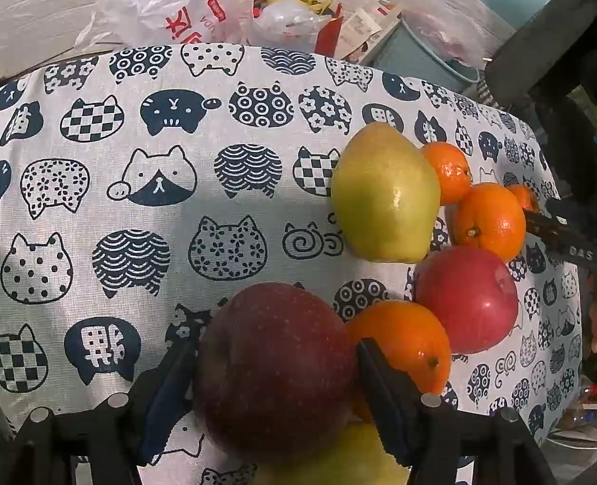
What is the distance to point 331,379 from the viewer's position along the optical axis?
3.45 inches

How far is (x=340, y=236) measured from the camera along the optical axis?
0.183 metres

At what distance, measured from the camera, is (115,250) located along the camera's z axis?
125 millimetres

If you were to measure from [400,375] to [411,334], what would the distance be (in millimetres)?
43

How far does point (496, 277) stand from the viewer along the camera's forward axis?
0.150 metres

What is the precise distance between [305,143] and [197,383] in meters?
0.154

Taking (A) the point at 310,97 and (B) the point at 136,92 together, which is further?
(A) the point at 310,97

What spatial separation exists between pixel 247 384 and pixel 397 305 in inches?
3.61

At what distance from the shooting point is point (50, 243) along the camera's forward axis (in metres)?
0.107

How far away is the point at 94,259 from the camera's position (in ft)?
0.388

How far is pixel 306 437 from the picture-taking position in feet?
0.259

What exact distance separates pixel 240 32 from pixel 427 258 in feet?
1.959

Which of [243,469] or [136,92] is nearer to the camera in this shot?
[243,469]

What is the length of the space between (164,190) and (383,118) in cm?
17.1

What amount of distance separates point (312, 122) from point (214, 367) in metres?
0.162

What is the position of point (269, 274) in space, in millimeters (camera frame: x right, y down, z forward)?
(-16, 17, 159)

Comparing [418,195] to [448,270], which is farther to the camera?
[448,270]

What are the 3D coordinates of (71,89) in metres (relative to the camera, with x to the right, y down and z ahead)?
(-0.139, -0.103, 0.124)

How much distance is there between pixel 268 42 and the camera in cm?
43.0

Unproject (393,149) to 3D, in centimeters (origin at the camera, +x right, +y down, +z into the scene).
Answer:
(5.1, -5.0, 14.4)

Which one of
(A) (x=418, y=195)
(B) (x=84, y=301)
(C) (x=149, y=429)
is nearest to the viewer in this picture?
(C) (x=149, y=429)

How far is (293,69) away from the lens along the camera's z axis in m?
0.180

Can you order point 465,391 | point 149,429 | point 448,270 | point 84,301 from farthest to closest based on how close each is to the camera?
1. point 465,391
2. point 448,270
3. point 84,301
4. point 149,429
